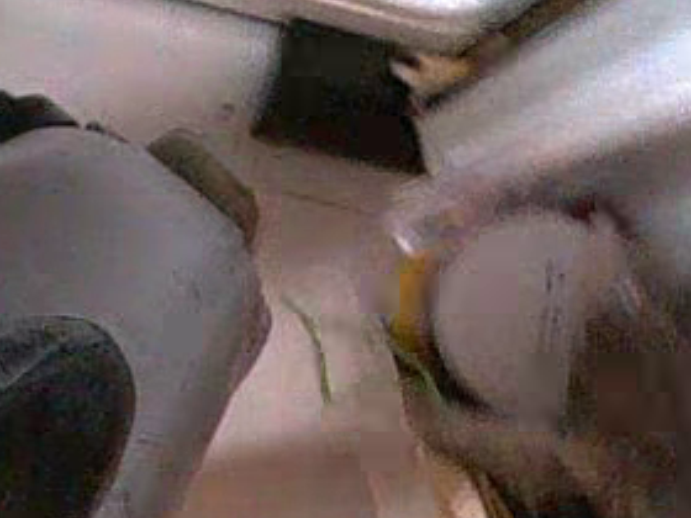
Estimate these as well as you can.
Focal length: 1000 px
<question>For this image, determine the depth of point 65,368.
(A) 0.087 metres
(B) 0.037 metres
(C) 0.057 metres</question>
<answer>A</answer>
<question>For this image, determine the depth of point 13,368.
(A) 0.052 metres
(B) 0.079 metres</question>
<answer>B</answer>
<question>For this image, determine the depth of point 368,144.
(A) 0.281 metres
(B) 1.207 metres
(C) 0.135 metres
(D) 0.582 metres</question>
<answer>D</answer>
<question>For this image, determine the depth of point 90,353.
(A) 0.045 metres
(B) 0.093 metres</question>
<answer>B</answer>
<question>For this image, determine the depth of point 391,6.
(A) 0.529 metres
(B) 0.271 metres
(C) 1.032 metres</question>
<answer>A</answer>
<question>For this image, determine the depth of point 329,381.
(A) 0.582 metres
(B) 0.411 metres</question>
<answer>A</answer>
